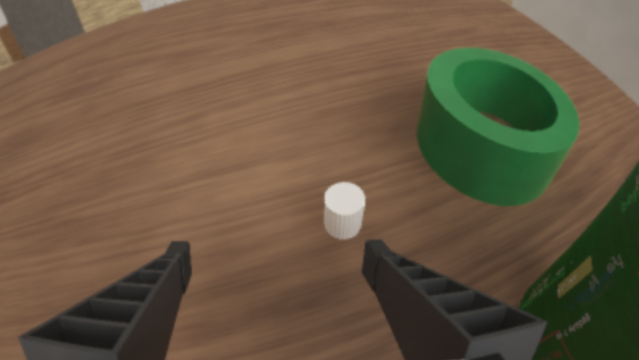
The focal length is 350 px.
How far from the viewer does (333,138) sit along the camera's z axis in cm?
24.7

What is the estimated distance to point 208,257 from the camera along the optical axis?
0.19 m

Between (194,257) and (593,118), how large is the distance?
0.36m

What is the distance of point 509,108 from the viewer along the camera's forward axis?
0.25 metres

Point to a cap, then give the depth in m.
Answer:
(344, 210), 0.179 m

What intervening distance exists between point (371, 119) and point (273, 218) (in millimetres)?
109

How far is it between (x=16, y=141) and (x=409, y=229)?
1.200 ft

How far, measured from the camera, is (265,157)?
0.24 meters

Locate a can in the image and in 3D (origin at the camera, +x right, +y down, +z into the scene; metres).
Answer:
(619, 275), at (0.101, 0.030, 0.086)

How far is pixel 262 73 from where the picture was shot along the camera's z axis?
0.996ft

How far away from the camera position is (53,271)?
0.17 m

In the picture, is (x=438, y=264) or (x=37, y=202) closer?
(x=438, y=264)

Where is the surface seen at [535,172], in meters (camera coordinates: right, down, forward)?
(0.127, -0.004, 0.182)

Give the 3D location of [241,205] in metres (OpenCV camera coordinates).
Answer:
(-0.047, 0.015, 0.210)

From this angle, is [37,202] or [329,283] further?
[37,202]

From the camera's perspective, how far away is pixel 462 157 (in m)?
0.20

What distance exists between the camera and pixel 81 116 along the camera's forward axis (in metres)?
0.28

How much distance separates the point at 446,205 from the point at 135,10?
279.6 centimetres
